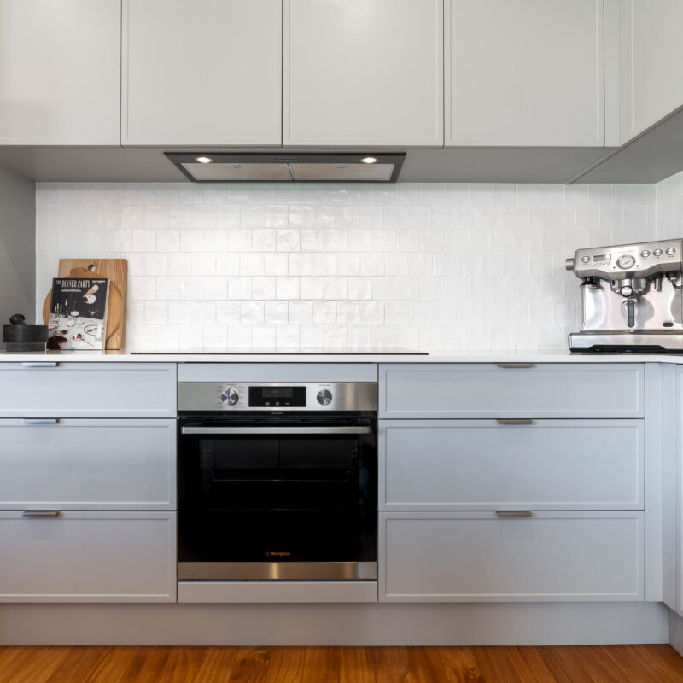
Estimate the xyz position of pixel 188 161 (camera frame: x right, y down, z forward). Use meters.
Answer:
(-0.61, -0.72, 2.10)

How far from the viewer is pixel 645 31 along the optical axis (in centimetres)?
183

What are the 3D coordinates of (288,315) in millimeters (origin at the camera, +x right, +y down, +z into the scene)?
(-242, -120, 2424)

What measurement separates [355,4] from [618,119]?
1073 millimetres

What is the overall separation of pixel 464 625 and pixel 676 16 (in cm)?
214

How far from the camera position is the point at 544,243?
2.44 m

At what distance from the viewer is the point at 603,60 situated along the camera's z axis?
198 centimetres

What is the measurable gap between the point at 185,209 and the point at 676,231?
2.19 m

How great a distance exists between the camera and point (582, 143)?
78.2 inches

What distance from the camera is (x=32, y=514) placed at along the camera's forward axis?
1812 mm

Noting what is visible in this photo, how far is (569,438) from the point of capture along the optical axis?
1846mm

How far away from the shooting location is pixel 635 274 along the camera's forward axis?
80.9 inches

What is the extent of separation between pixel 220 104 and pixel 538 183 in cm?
145

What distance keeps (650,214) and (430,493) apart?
5.55 feet

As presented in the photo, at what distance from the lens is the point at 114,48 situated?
1974 millimetres

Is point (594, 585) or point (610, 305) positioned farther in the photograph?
point (610, 305)

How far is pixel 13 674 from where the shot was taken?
1710 millimetres

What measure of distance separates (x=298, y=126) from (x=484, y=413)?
1.25m

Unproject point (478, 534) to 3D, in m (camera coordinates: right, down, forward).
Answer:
(0.48, 0.68, 1.84)

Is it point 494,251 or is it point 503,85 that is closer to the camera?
point 503,85

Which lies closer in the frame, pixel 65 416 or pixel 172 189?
pixel 65 416
